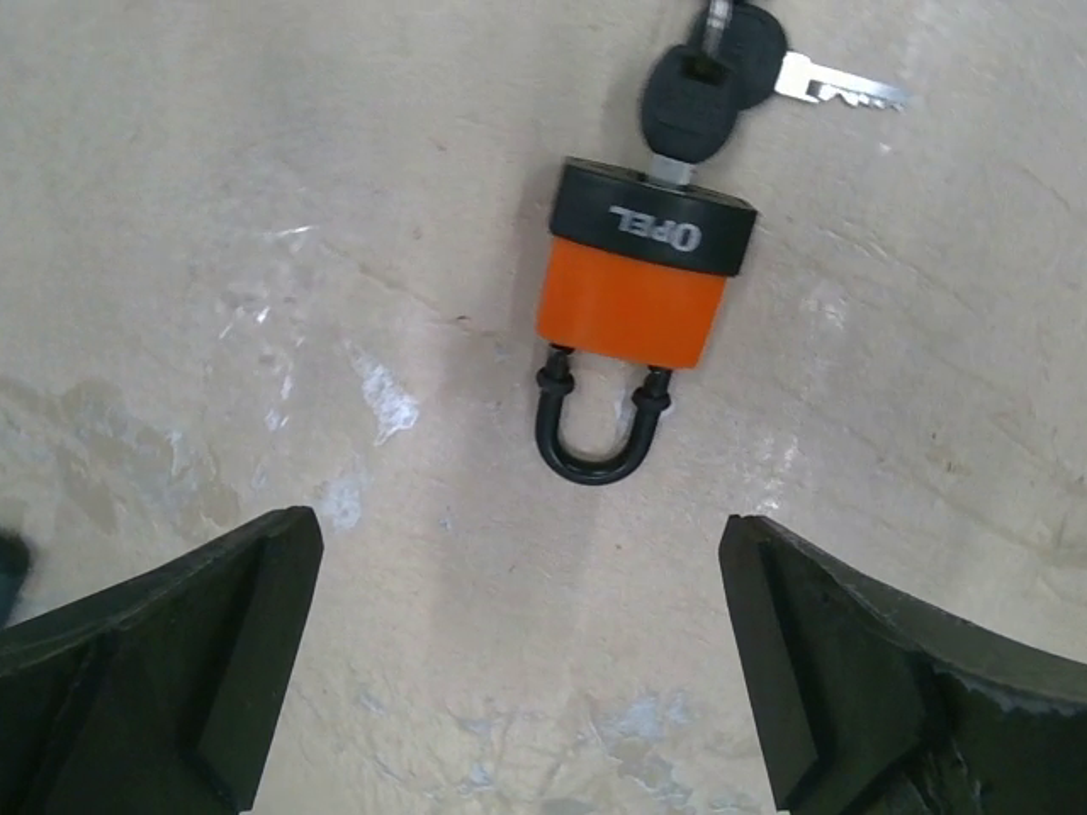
Question: Grasp planning: width of the orange padlock?
Answer: 4.1 cm

Question: Find the distance between the orange padlock and the camera.
Answer: 16.4 cm

